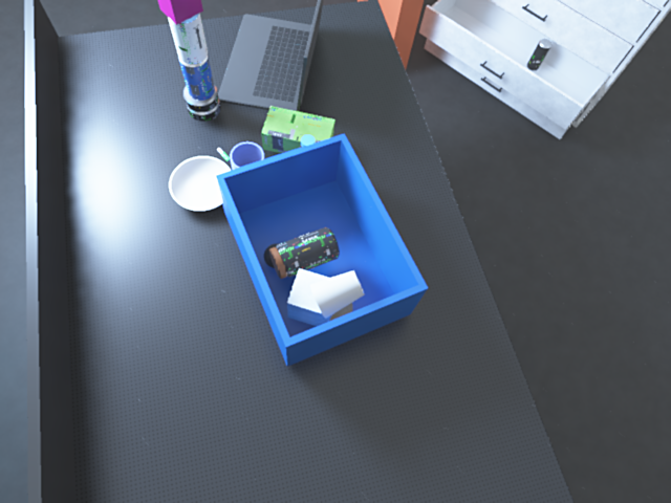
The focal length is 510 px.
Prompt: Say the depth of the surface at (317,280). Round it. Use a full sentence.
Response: Seen from the camera, the surface at (317,280) lies at a depth of 1.1 meters.

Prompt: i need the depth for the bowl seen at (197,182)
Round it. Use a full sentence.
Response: The camera sees the bowl seen at (197,182) at a depth of 1.3 meters.

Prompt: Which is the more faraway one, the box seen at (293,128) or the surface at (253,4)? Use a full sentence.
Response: Of the box seen at (293,128) and the surface at (253,4), the one sitting further away is the surface at (253,4).

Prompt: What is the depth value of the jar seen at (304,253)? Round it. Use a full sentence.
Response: The distance from the camera to the jar seen at (304,253) is 1.1 meters.

